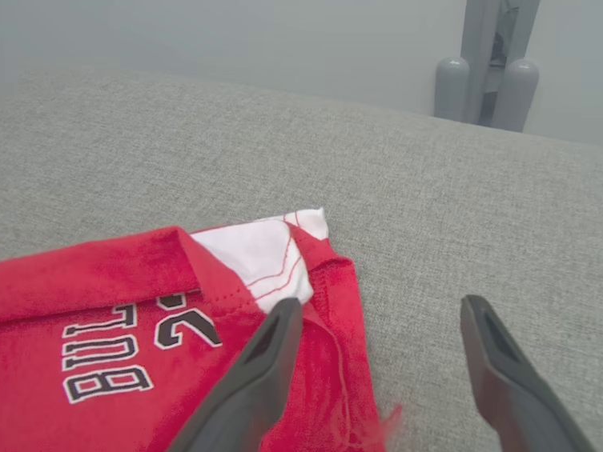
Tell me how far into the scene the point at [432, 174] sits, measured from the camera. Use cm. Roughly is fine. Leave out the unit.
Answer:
20
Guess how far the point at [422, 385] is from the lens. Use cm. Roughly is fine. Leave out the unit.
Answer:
13
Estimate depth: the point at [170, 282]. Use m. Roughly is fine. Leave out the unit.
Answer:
0.15
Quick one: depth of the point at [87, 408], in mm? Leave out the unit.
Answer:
132
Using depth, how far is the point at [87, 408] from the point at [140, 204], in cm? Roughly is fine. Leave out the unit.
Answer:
11
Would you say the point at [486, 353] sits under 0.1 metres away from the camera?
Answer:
Yes.
